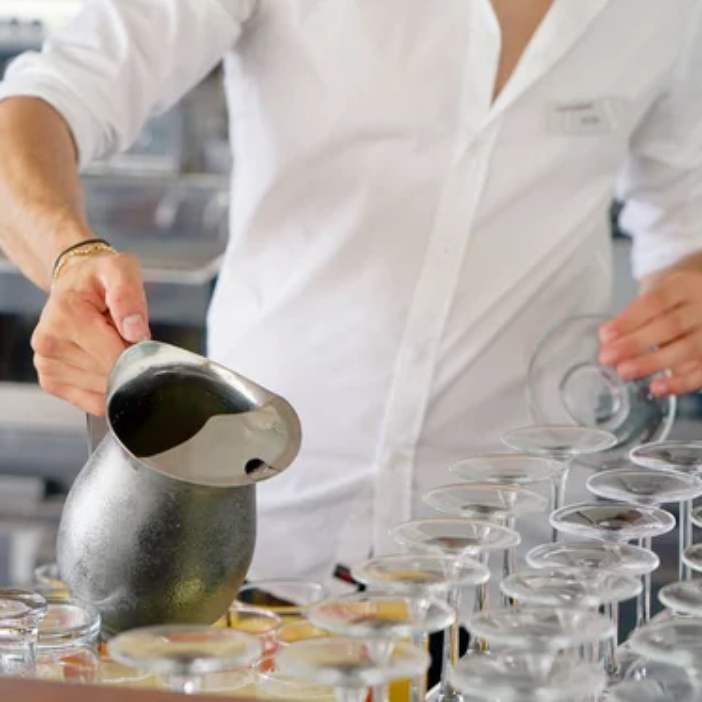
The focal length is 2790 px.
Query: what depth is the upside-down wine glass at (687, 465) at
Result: 1.99m
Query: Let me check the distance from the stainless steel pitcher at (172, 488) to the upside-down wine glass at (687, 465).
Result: 0.39m
